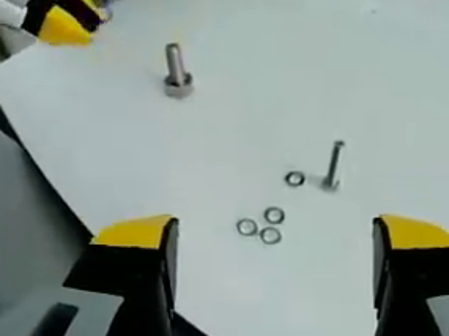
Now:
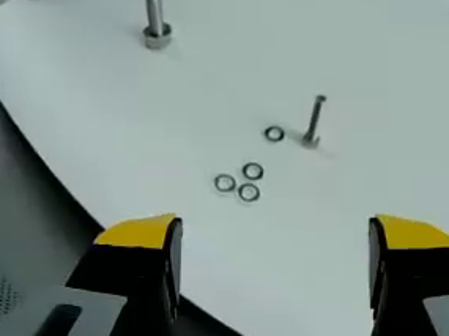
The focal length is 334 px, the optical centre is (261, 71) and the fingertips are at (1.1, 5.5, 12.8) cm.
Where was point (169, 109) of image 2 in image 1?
[191, 157]
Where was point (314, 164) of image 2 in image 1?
[334, 207]
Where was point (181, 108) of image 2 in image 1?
[203, 155]
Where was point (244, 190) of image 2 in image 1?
[266, 233]
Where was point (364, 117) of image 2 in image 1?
[383, 157]
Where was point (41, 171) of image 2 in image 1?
[64, 212]
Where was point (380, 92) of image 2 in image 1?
[398, 131]
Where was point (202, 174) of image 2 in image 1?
[225, 218]
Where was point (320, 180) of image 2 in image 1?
[340, 222]
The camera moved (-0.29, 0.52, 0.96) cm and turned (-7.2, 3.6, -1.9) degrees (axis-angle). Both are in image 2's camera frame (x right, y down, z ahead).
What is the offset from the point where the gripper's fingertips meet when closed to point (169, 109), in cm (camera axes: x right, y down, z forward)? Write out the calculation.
Match in image 1: (191, 157)
Lens distortion: small
Corrected for the turn = (191, 157) rotated by (7.2, -3.6, 1.9) degrees = (169, 112)
Shift in y = 112 - 109 = 3 px, too small to triangulate
Depth by eye ≈ 32.8 cm
Right of the camera ≈ -9.4 cm
Down from the camera ≈ 3.9 cm
From the fingertips = (right, down, depth) - fingertips = (-9.4, 3.9, 32.8) - (1.1, 5.5, 12.8) = (-10.5, -1.6, 20.0) cm
Between the fingers? no
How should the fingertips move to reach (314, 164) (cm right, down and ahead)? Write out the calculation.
Match in image 1: (334, 207)
Lens distortion: too large to triangulate
Depth by eye ≈ 28.8 cm
Right of the camera ≈ 4.7 cm
Down from the camera ≈ 8.3 cm
From the fingertips = (right, down, depth) - fingertips = (4.7, 8.3, 28.8) - (1.1, 5.5, 12.8) = (3.6, 2.8, 16.0) cm
Between the fingers? no
